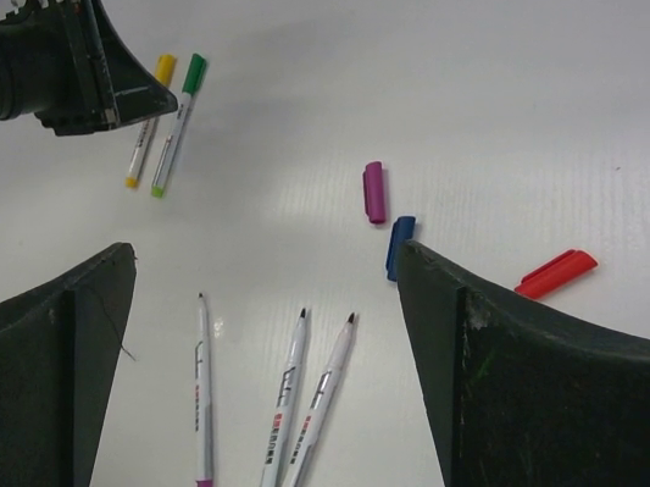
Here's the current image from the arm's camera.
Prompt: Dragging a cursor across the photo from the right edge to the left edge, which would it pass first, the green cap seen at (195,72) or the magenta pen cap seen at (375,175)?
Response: the magenta pen cap

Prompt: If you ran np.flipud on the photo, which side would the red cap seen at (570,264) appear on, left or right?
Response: right

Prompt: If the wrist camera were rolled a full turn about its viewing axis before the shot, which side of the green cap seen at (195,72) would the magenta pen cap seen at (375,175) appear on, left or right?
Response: right

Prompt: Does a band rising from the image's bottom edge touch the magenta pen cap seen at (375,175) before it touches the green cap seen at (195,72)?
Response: yes

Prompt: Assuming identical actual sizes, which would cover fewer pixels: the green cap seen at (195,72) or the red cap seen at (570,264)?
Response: the green cap

